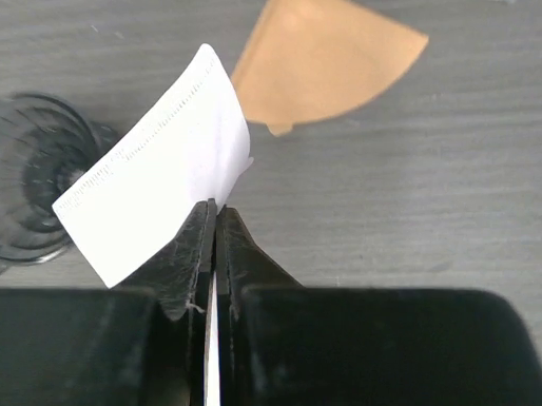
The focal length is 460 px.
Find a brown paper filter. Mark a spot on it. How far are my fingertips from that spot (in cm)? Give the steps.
Where the fingertips would meet: at (214, 213), depth: about 14.9 cm
Brown paper filter: at (328, 54), depth: about 33.5 cm
Ahead = object depth - fingertip depth = 33.5 - 14.9 = 18.6 cm
Right of the fingertips: about 8.0 cm
Down from the fingertips: about -9.6 cm
Total distance = sqrt(ahead^2 + right^2 + down^2) = sqrt(18.6^2 + 8.0^2 + (-9.6)^2) = 22.4 cm
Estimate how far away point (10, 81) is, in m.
0.368
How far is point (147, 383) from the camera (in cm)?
4.0
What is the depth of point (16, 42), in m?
0.370
